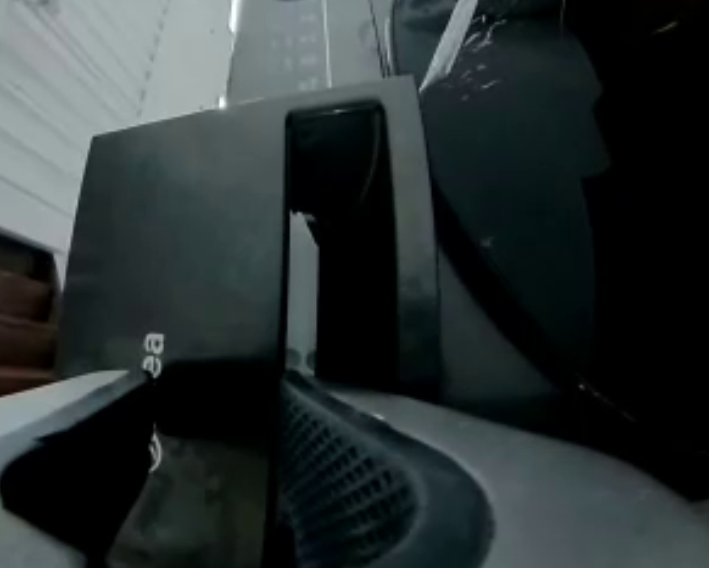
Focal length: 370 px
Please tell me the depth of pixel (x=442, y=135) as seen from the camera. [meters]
About 0.210 m from the camera.
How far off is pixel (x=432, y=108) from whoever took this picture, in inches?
Close to 8.4 in.
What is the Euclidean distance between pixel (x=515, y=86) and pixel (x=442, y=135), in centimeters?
Straight line: 5.7 cm.
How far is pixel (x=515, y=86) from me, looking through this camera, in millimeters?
Estimated at 209 mm.
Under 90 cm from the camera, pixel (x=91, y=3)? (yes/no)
No
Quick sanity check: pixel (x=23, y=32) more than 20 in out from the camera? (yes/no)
Yes
